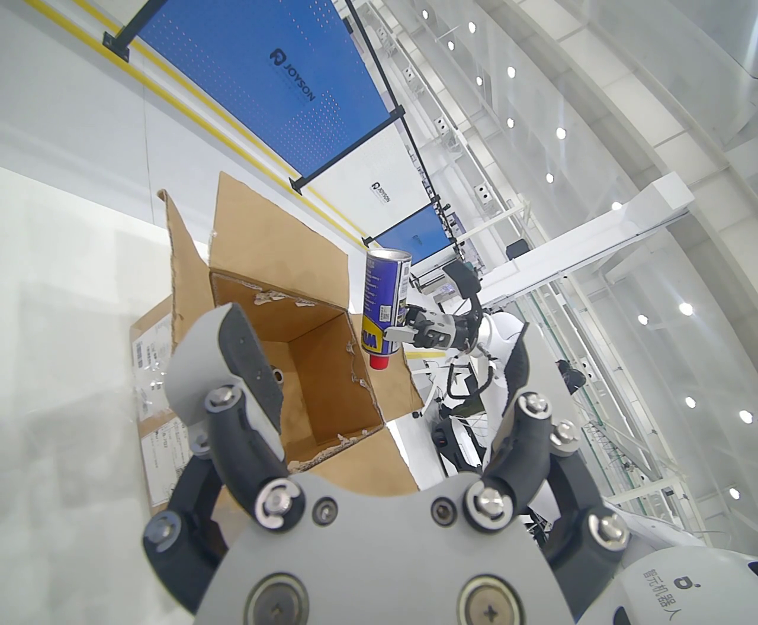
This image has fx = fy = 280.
<question>In this photo, which way should my eyes move to go from the can near (388, 267) to the white label near (151, 350), right or left?</question>
<answer>Left.</answer>
<question>Putting the white label near (151, 350) into the spot the can near (388, 267) currently occupies means moving it which way in the image, left or right?</question>
<answer>Right.</answer>
